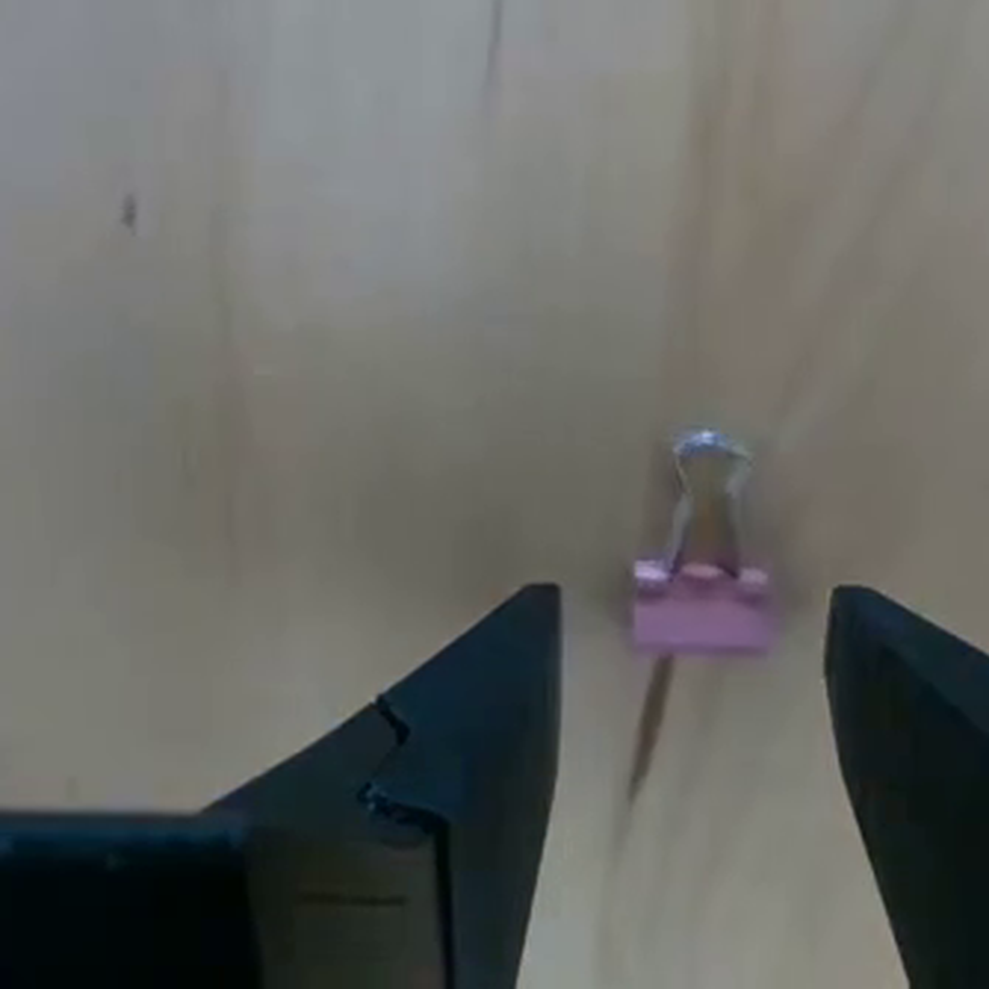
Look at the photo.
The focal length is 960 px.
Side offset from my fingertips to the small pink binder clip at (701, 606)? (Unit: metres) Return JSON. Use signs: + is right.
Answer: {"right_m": 0.003}
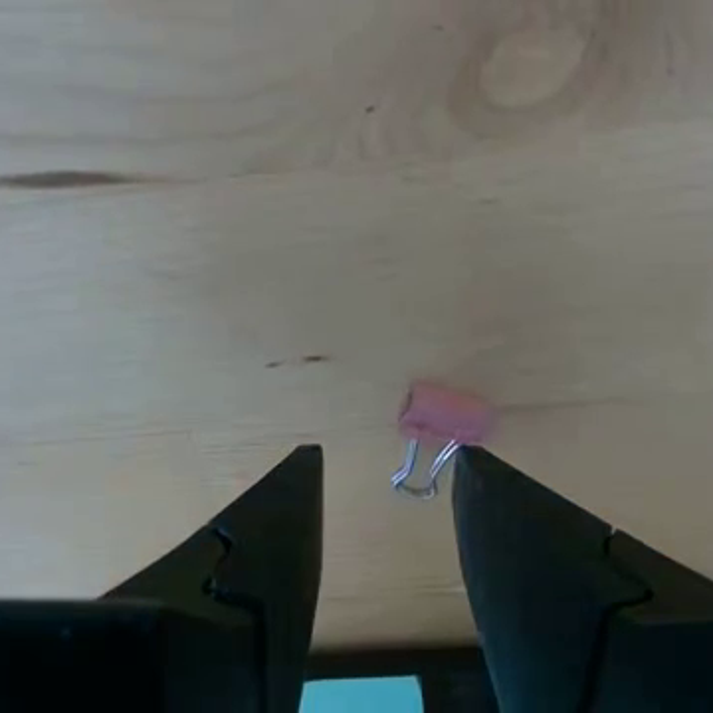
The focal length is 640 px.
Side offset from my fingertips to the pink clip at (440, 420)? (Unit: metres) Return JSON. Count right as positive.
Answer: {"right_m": 0.010}
